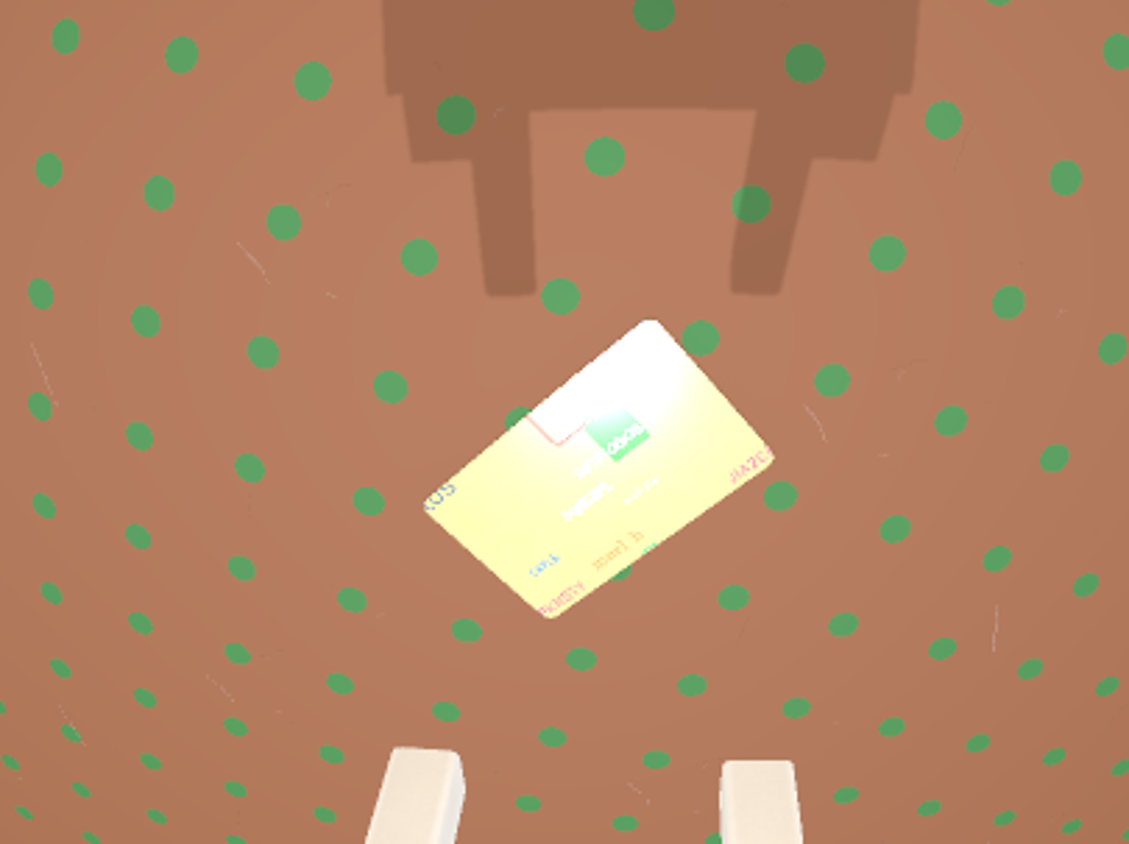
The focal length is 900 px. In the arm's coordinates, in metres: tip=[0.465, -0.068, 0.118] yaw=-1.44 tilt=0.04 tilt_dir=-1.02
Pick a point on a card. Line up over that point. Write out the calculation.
Card: pixel (600, 472)
Going straight down, the gripper lands at: (607, 443)
Error right in the picture ≈ -0.002 m
Error up in the picture ≈ -0.009 m
Picture right, in the arm's axes = (cos(yaw), sin(yaw)) = (cos(-1.44), sin(-1.44)) = (0.130, -0.991)
Picture up, in the arm's axes = (-sin(yaw), cos(yaw)) = (0.991, 0.130)
Move = error right × picture right + error up × picture up = -0.002 × (0.130, -0.991) + (-0.009) × (0.991, 0.130) = (-0.009, 0.001) m
Goal = tip + move = (0.465, -0.068) + (-0.009, 0.001) = (0.456, -0.067) m
Distance to move = √((-0.009)² + 0.001²) = 0.009 m
Lined up to begin with (within 0.02 m)? 0.009 < 0.02, so yes
